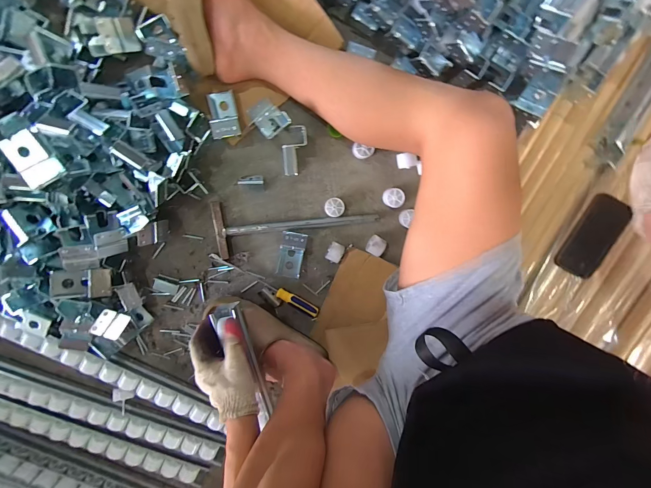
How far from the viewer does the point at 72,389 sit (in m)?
0.586

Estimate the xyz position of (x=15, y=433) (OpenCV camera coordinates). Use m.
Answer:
(-0.605, 0.371, 0.617)

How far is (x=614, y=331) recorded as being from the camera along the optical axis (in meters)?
0.559

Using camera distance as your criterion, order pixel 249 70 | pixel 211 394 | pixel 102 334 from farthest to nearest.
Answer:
pixel 102 334, pixel 249 70, pixel 211 394

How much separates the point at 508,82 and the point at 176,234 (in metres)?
0.614

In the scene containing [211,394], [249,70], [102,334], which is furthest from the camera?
[102,334]

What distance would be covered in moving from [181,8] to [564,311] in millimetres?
798

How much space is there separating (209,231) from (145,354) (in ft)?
0.921

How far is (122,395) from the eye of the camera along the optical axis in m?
0.606

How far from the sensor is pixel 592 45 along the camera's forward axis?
464 mm

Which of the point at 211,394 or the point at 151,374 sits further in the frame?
the point at 151,374

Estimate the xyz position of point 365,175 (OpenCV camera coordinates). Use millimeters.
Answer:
(76, -128, 591)

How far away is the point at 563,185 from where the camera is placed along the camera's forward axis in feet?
1.940

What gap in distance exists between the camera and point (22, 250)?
490 millimetres

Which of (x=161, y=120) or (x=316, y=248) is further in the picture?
(x=316, y=248)

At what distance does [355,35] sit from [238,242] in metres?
0.424

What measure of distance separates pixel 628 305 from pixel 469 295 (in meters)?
0.342

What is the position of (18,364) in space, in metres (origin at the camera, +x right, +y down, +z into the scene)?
(-0.584, 0.228, 0.600)

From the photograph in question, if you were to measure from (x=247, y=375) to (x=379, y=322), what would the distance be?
0.276 metres

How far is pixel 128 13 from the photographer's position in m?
0.478

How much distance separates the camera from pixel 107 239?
50.5 centimetres

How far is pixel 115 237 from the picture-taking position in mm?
516

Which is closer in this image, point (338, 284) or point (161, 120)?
point (161, 120)
